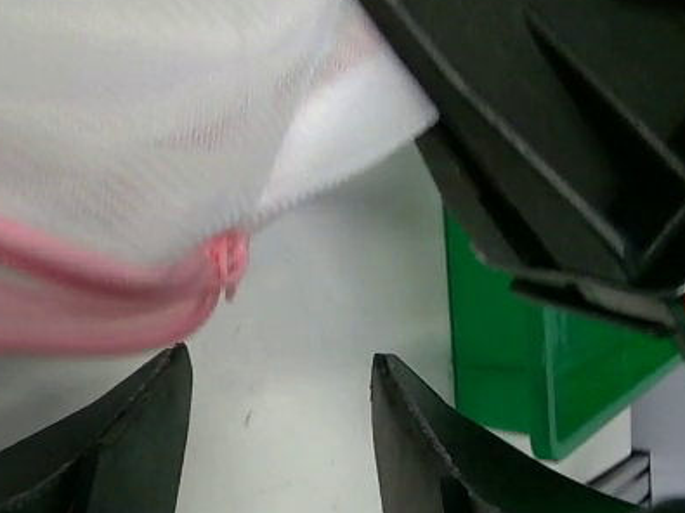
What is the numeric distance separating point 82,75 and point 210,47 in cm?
1.9

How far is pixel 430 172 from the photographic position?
15.3 centimetres

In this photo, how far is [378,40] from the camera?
12.4 centimetres

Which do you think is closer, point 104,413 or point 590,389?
point 104,413

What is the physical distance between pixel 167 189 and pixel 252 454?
7.91 inches

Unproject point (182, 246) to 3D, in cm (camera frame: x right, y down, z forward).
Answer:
(-2.3, -0.1, 9.7)

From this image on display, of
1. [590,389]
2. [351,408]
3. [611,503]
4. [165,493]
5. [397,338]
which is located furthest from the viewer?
[590,389]

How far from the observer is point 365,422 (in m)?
0.334

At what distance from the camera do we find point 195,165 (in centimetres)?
9.5

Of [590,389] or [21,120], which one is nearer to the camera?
[21,120]

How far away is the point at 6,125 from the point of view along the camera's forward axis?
79 millimetres

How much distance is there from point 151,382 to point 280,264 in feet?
0.570

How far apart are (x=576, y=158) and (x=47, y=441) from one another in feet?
0.355

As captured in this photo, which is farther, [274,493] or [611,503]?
[274,493]

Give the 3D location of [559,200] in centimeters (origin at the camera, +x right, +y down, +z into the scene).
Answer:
(4.1, -1.1, 13.3)

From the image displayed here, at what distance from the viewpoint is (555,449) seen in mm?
365

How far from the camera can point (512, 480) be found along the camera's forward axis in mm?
79

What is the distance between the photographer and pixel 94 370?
217 mm

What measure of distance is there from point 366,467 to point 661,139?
237 mm

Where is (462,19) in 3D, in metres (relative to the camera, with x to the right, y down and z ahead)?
(0.022, -0.043, 0.126)

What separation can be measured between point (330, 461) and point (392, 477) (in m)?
0.205

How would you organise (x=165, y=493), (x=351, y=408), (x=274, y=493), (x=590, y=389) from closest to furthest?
(x=165, y=493) < (x=274, y=493) < (x=351, y=408) < (x=590, y=389)

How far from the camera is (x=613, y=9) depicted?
0.140m
